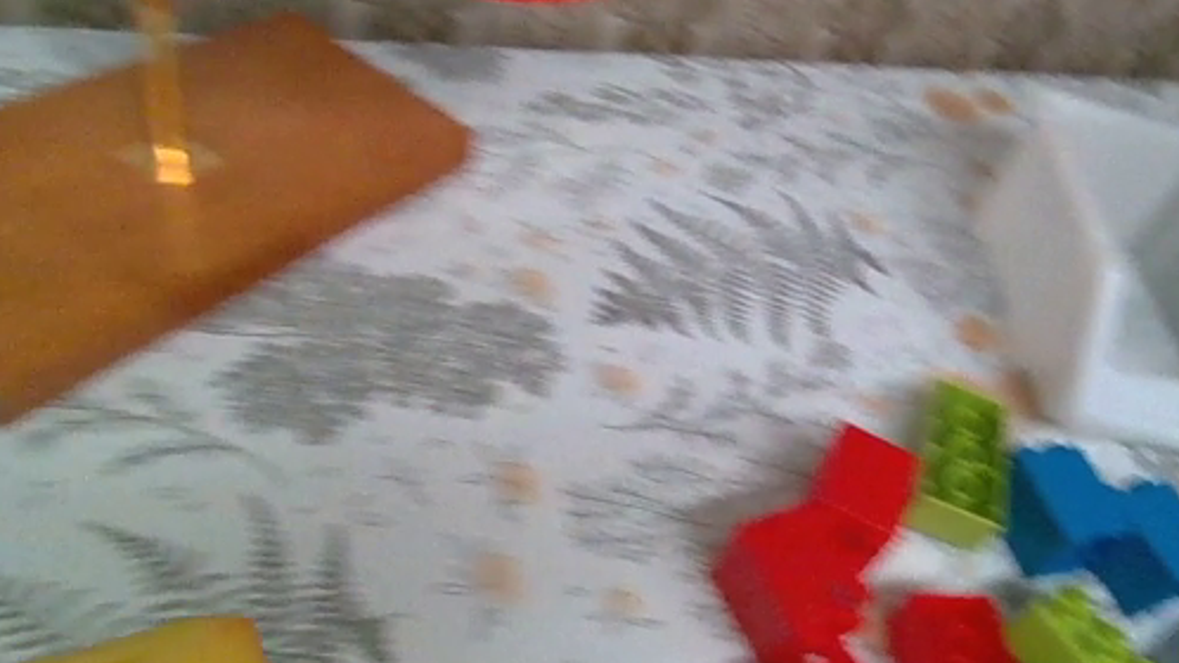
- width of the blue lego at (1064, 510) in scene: 4 cm.
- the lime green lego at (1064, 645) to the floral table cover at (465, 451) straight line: 21 cm.
